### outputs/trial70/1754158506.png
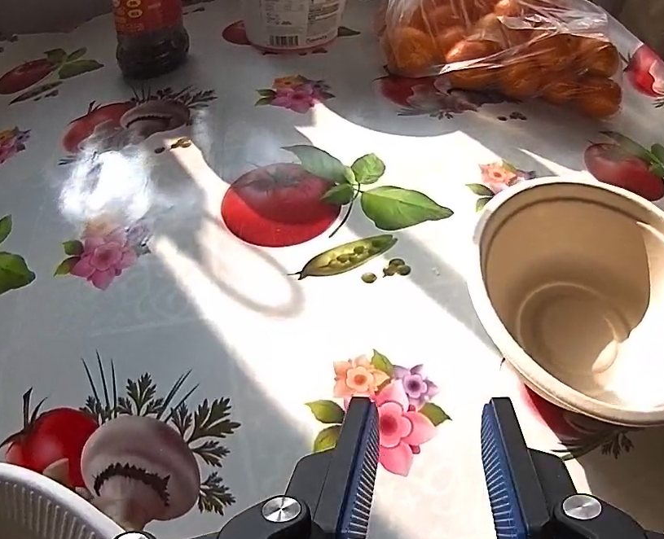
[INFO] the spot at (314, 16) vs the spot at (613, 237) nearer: the spot at (613, 237)
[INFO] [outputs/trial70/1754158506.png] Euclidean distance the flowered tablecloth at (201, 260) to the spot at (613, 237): 8.5 inches
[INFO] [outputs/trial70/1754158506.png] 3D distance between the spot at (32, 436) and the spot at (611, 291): 11.8 inches
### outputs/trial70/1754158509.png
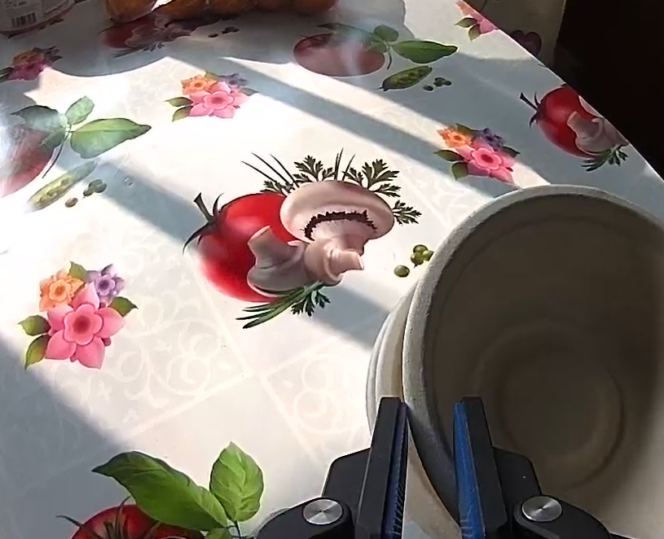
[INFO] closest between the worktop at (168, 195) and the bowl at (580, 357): the bowl
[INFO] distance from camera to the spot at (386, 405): 4.6 inches
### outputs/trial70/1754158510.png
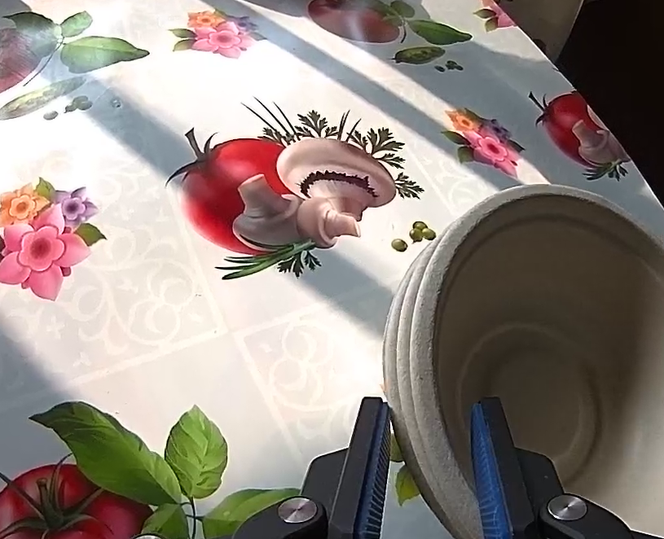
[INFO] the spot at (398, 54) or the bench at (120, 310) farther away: the spot at (398, 54)
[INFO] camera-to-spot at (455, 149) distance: 10.8 inches
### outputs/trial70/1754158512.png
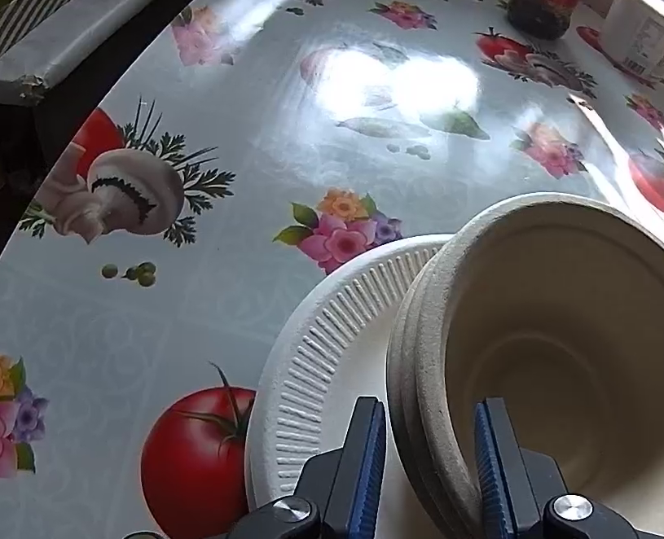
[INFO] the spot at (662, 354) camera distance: 6.2 inches
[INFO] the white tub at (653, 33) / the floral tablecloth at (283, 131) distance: 15.6 inches
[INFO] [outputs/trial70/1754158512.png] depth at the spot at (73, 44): 12.0 inches
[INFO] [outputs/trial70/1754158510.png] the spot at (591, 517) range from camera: 2.7 inches
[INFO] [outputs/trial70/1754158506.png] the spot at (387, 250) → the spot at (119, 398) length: 6.1 inches
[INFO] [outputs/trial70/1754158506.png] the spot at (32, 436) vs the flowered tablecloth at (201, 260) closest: the spot at (32, 436)
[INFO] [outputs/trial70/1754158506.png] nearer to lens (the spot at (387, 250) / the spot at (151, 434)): the spot at (151, 434)
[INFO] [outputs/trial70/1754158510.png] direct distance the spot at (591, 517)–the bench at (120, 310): 6.4 inches
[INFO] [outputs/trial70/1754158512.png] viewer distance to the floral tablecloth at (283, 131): 10.7 inches
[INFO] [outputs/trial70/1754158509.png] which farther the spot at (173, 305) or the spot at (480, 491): the spot at (173, 305)
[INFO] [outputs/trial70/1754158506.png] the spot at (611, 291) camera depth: 9.2 inches
